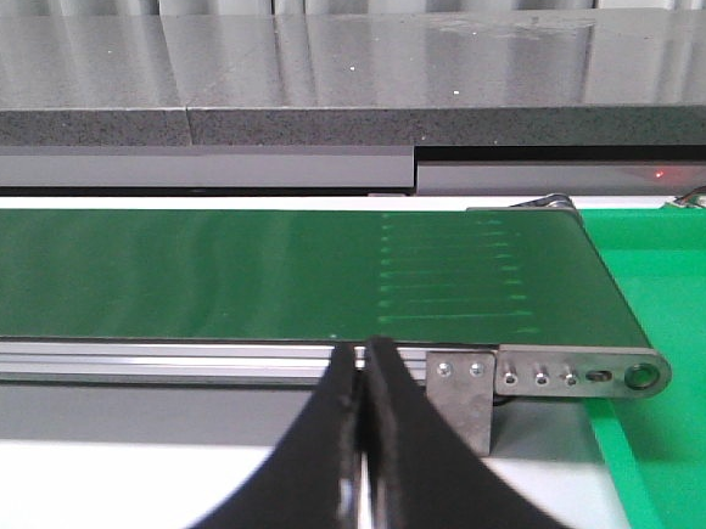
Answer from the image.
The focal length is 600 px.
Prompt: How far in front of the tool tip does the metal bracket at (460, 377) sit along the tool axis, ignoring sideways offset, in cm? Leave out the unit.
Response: 15.4

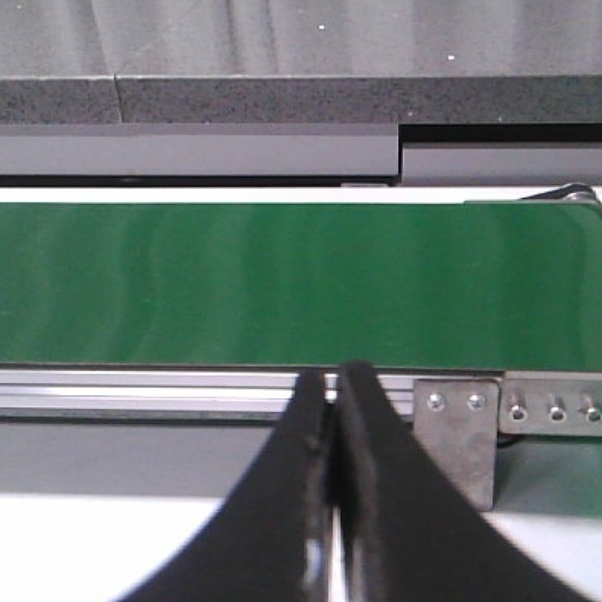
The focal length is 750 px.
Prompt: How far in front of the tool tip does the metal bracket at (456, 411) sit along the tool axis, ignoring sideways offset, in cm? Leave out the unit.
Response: 15.6

